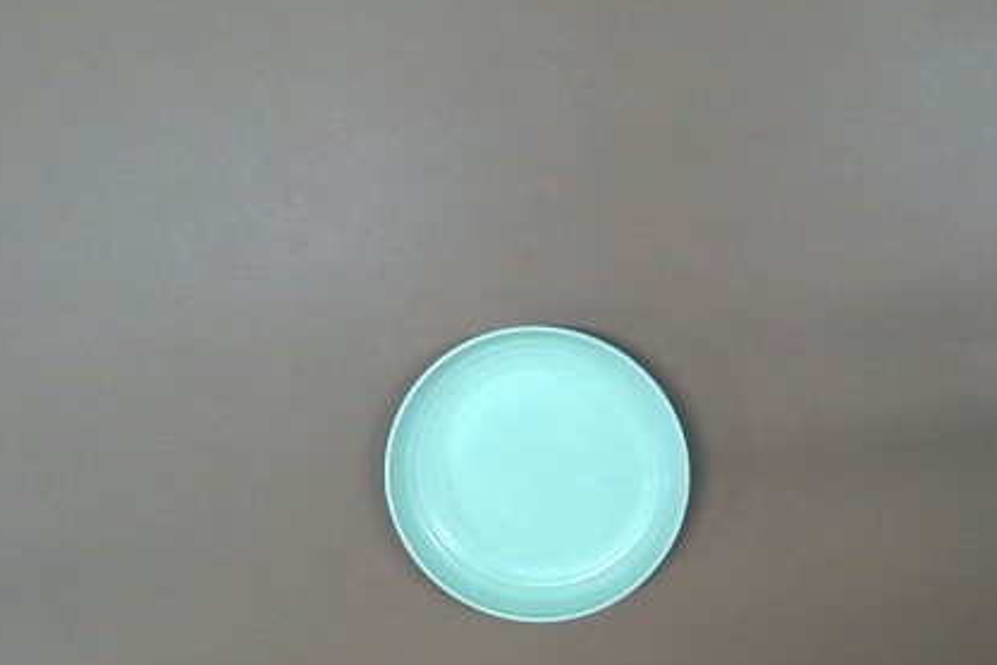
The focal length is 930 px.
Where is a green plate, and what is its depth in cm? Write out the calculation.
Pixel: (536, 472)
Edge pixels: (386, 474), (689, 474)
Size in the image = 689 - 386 = 303 px
Real size ≈ 19.9 cm
Distance = focal length × real size / size in the image = 930 × 19.9 / 303 = 61.1 cm
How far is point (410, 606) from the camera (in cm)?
65.2
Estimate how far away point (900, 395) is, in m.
0.62
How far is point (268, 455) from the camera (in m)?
0.63
